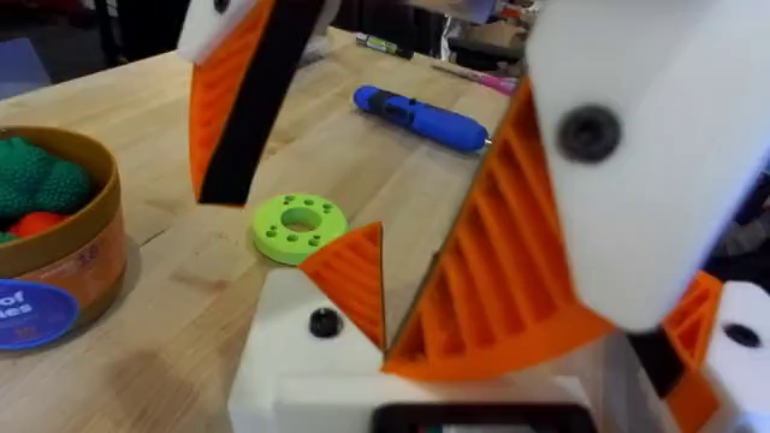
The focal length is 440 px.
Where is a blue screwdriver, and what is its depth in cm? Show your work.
Position in the image: (442, 125)
Endpoints: (415, 133), (425, 103)
Size in the image = sqrt((425 - 415)^2 + (133 - 103)^2) = 32 px
Physical size: about 4.3 cm
Distance = focal length * physical size / size in the image = 440 * 4.3 / 32 = 59.1 cm
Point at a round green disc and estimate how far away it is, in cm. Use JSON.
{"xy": [297, 223], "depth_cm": 43.2}
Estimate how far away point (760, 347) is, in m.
0.106
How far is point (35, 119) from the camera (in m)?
0.503
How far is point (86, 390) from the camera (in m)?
0.274
